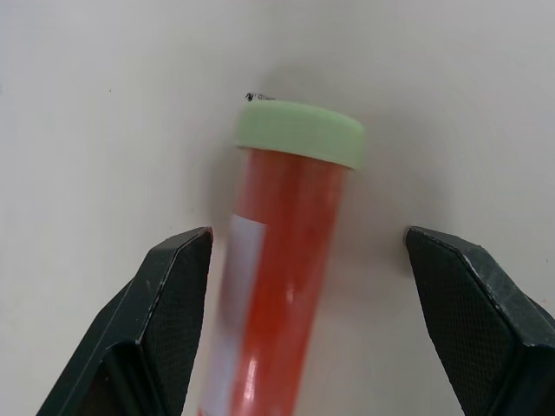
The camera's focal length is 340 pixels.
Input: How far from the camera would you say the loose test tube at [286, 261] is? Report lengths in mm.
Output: 87 mm
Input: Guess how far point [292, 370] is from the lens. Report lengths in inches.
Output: 3.8 in
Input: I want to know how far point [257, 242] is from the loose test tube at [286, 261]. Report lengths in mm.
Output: 9 mm
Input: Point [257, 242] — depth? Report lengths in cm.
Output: 8.8 cm
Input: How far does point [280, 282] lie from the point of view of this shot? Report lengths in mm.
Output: 88 mm
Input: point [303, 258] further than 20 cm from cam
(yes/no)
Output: No
